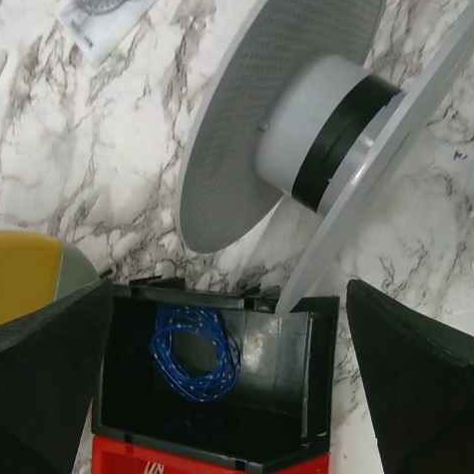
After trading the spots of the white packet at (98, 20) and the white perforated spool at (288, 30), which way would the white perforated spool have moved in the picture, left or right?
(A) left
(B) right
=> A
If I exchange the positions of the blue coil and the white packet at (98, 20), which way does the white packet at (98, 20) travel in this photo, right or left?
(A) left
(B) right
=> B
If you packed items into a bag while scanning the picture left to right, would the blue coil go in after the white perforated spool?
(A) no
(B) yes
=> A
Suppose you tipped the photo onto its side so its top edge faced right. Which of the blue coil or the white perforated spool would sit nearer the right edge?
(A) the blue coil
(B) the white perforated spool
=> B
